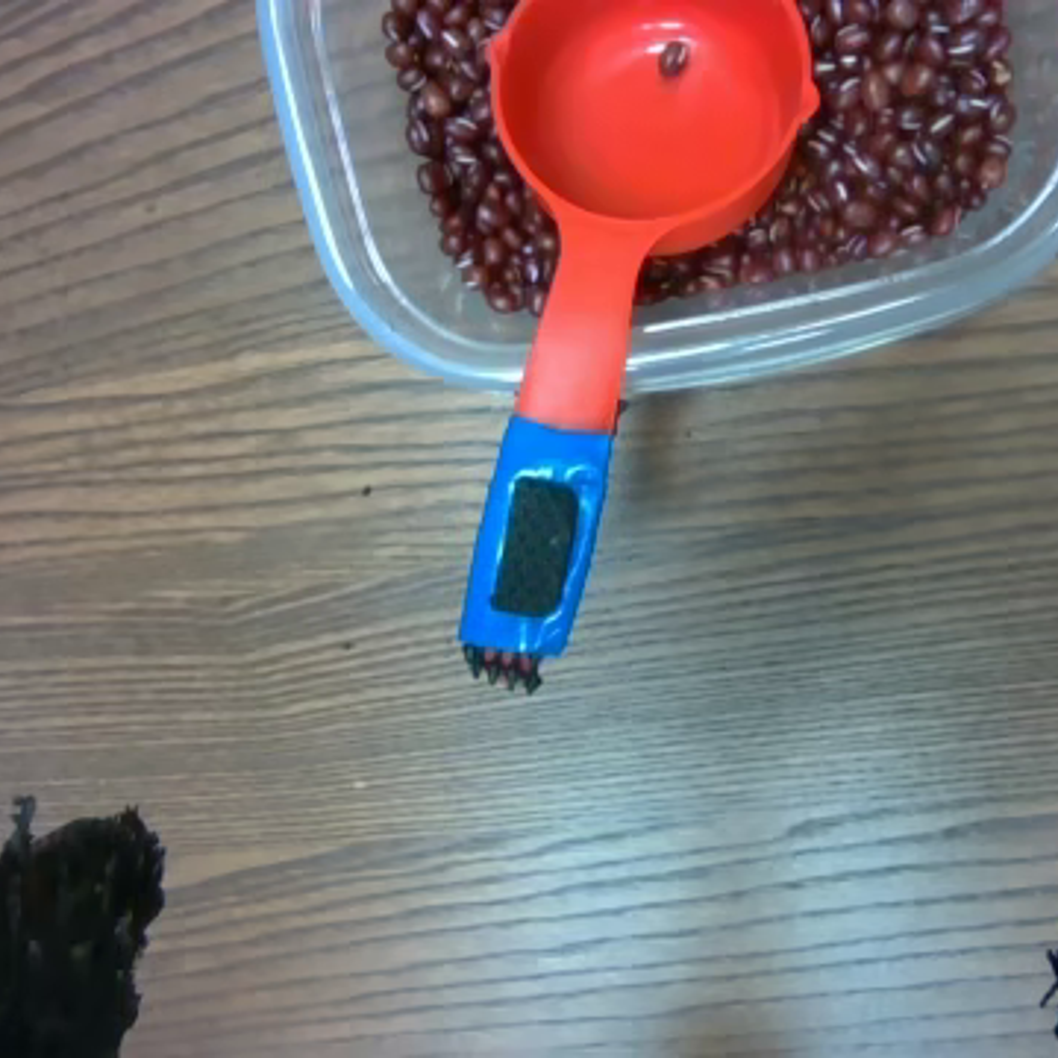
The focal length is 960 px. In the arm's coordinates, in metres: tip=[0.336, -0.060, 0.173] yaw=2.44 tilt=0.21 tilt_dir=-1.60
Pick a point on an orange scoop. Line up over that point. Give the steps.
Orange scoop: pixel (648, 119)
Where the gripper would land: (714, 480)
Offset right in the image ≈ -0.013 m
Offset up in the image ≈ 0.088 m
Image right, in the arm's axes = (cos(yaw), sin(yaw)) = (cos(2.44), sin(2.44)) = (-0.764, 0.645)
Image up, in the arm's axes = (-sin(yaw), cos(yaw)) = (-0.645, -0.764)
Move = offset right × image right + offset up × image up = -0.013 × (-0.764, 0.645) + 0.088 × (-0.645, -0.764) = (-0.047, -0.076) m
New position = tip + move = (0.336, -0.060) + (-0.047, -0.076) = (0.289, -0.136) m
Length of the move = √((-0.047)² + (-0.076)²) = 0.089 m
Lined up before moving (within 0.02 m)? 0.089 ≥ 0.02, so no
